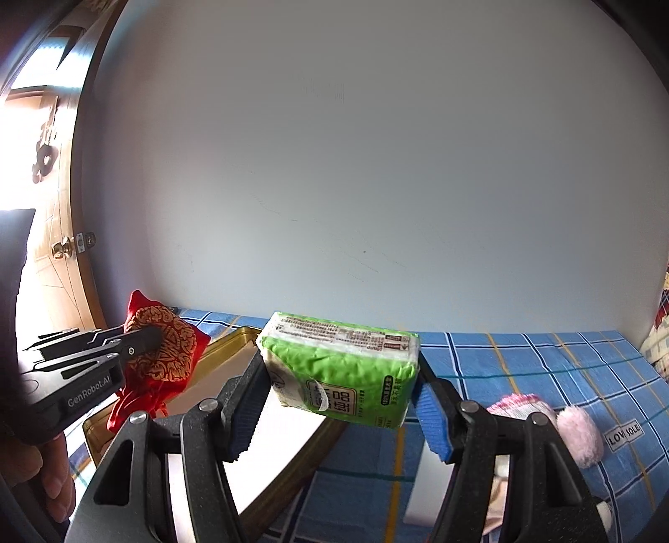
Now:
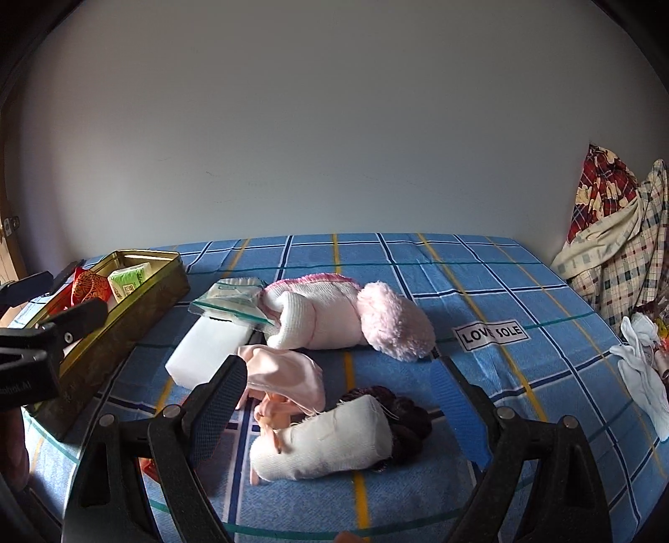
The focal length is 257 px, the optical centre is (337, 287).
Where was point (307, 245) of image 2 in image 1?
[470, 348]
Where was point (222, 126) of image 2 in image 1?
[390, 202]
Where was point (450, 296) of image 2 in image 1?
[596, 404]
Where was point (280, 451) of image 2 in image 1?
out of view
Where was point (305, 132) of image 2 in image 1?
[477, 227]
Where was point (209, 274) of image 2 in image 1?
hidden
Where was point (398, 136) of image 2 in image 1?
[553, 239]
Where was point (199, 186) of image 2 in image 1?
[354, 265]
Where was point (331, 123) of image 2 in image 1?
[501, 220]
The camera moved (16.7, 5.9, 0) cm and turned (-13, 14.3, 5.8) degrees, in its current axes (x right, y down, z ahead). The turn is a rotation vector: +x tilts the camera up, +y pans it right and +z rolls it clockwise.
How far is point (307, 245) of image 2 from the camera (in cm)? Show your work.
Same point in image 1: (470, 348)
Lens distortion: too large to triangulate
Estimated depth ≈ 41.3 cm
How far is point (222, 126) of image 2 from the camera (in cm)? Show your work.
Same point in image 1: (390, 202)
Lens distortion: too large to triangulate
Estimated depth ≈ 33.9 cm
